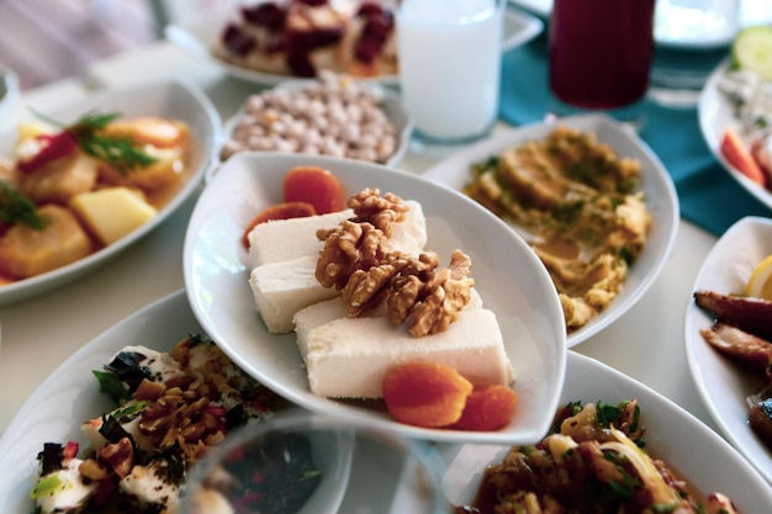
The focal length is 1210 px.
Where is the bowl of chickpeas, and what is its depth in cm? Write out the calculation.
Position in the image: (323, 121)
Endpoints: (227, 121), (410, 121)
Span in the image = 410 − 227 = 183 px
Actual span ≈ 10.6 cm
Distance = focal length × actual span ÷ span in the image = 1210 × 10.6 ÷ 183 = 70.1 cm
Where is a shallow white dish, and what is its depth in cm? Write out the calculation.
Position in the image: (445, 234)
Endpoints: (186, 234), (564, 338)
Span in the image = √((564 − 186)² + (338 − 234)²) = 392 px
Actual span ≈ 17.8 cm
Distance = focal length × actual span ÷ span in the image = 1210 × 17.8 ÷ 392 = 54.9 cm
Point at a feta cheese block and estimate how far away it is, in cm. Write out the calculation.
Position in the image: (391, 346)
Endpoints: (300, 351), (505, 351)
Span in the image = 505 − 300 = 205 px
Actual span ≈ 8.5 cm
Distance = focal length × actual span ÷ span in the image = 1210 × 8.5 ÷ 205 = 50.2 cm
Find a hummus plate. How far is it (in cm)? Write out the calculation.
Position in the image: (649, 189)
Endpoints: (493, 134), (669, 253)
Span in the image = √((669 − 493)² + (253 − 134)²) = 212 px
Actual span ≈ 11.3 cm
Distance = focal length × actual span ÷ span in the image = 1210 × 11.3 ÷ 212 = 64.5 cm
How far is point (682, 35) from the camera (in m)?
0.790
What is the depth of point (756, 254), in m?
0.595
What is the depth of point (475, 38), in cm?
70.4
